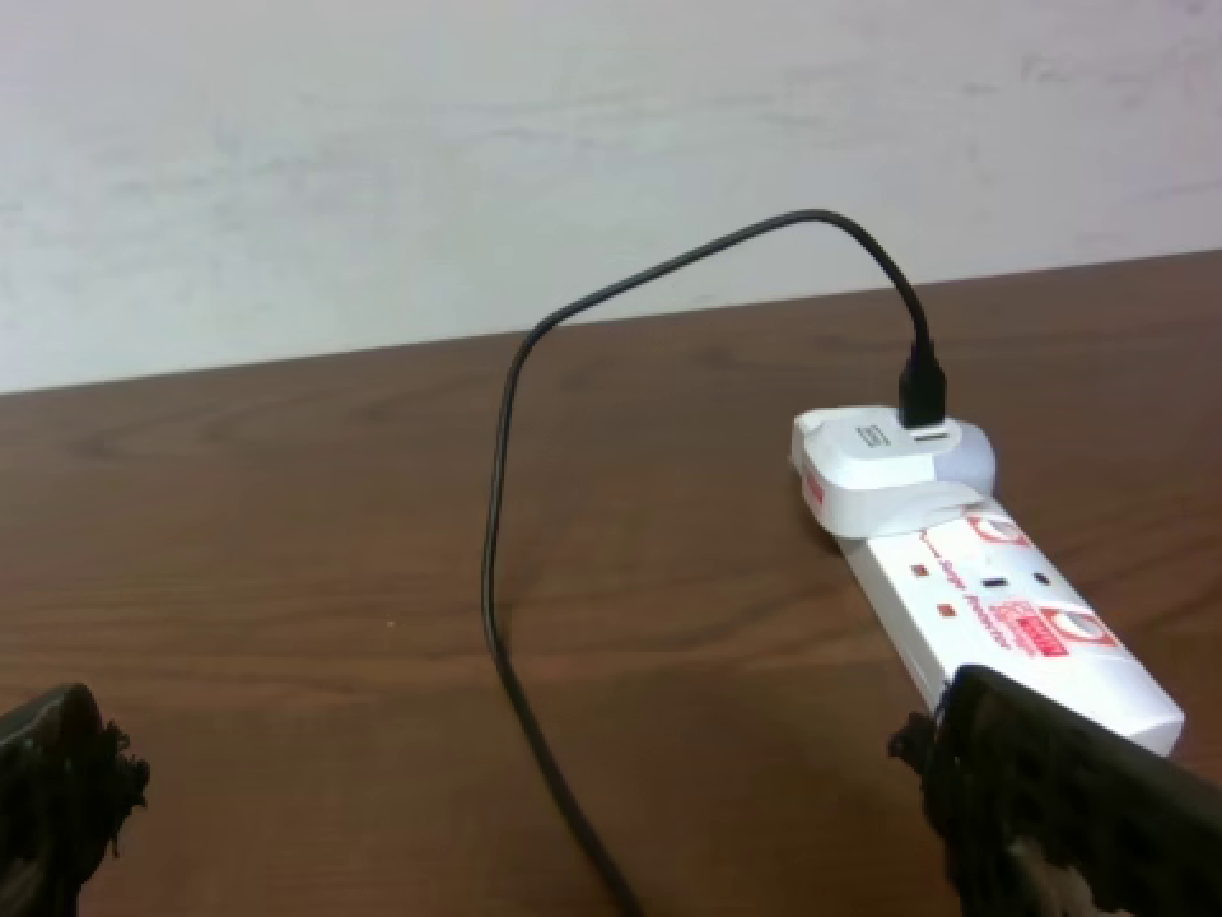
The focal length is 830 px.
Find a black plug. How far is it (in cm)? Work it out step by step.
Location: (922, 390)
Opposite edges: (922, 342), (922, 426)
Size in pixels = 426 - 342 = 84 px
Physical size ~ 3.4 cm
Distance from the camera = focal length * physical size / size in pixels = 830 * 3.4 / 84 = 33.6 cm
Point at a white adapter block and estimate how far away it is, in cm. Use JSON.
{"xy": [978, 607], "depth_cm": 29.3}
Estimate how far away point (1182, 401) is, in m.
0.414
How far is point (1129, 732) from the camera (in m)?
0.246
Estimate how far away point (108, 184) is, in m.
0.573
